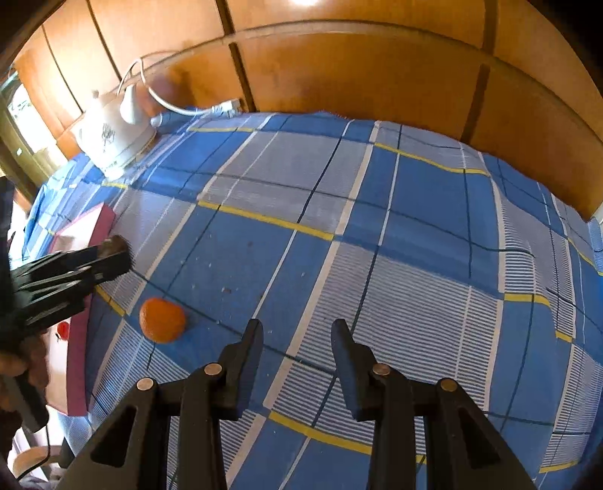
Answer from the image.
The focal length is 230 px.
The orange at x=162, y=319 vs the point at x=481, y=160, which is nearer the lens?
Answer:
orange at x=162, y=319
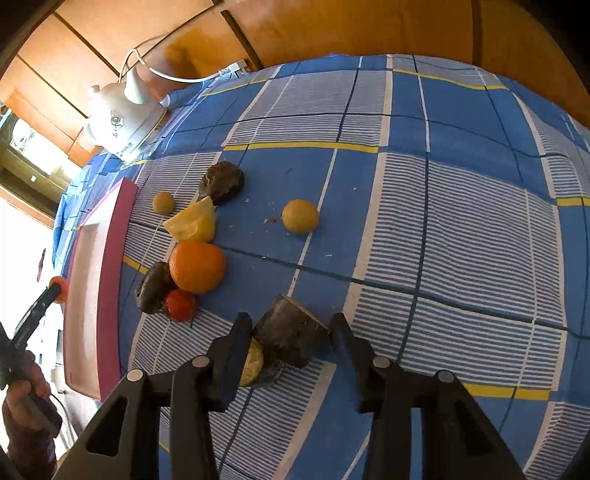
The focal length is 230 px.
The blue checked cloth at x=442, y=221 vs the point at x=188, y=178, which is nearer the lens?
Answer:
blue checked cloth at x=442, y=221
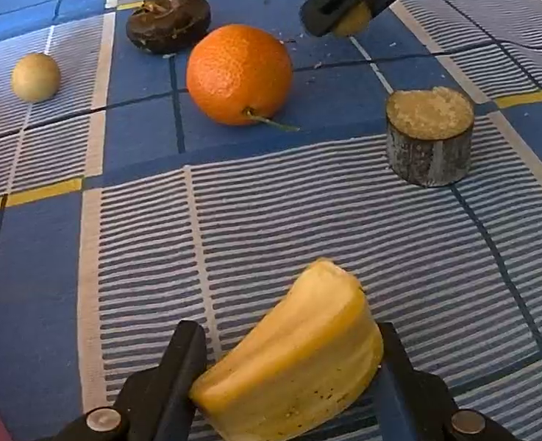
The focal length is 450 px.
The yellow wedge at x=295, y=380 vs the point at x=247, y=257, which is nearer the lens?
Answer:
yellow wedge at x=295, y=380
